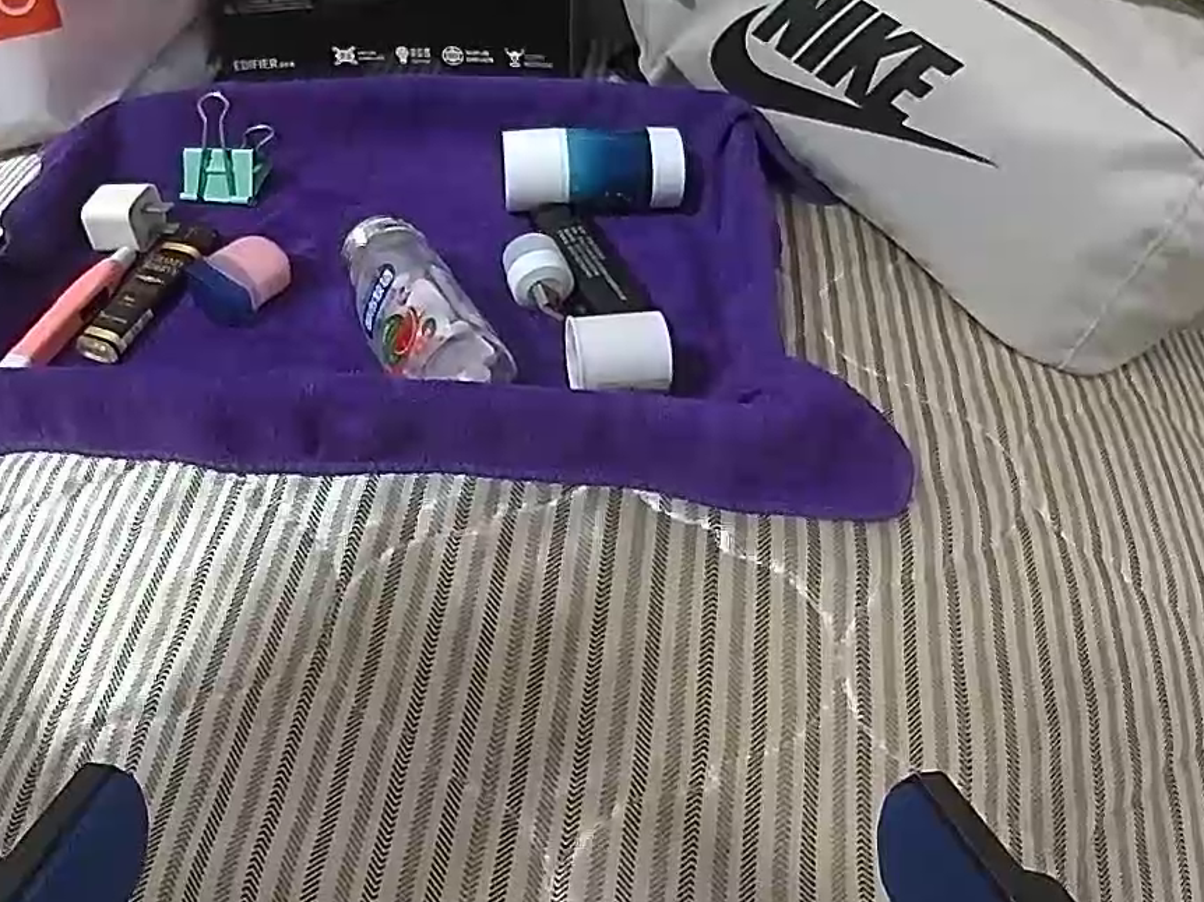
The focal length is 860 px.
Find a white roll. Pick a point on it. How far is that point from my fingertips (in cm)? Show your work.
Where the fingertips would meet: at (522, 764), depth ≈ 12.9 cm
White roll: at (609, 348), depth ≈ 27.2 cm
Ahead = object depth − fingertip depth = 27.2 − 12.9 = 14.3 cm
Right of the fingertips ≈ 2.9 cm
Down from the fingertips ≈ -9.4 cm
Total distance = √(ahead² + right² + down²) = √(14.3² + 2.9² + (-9.4)²) = 17.4 cm
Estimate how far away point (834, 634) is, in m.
0.246
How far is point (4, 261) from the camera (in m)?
0.320
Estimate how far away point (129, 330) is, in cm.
31.9
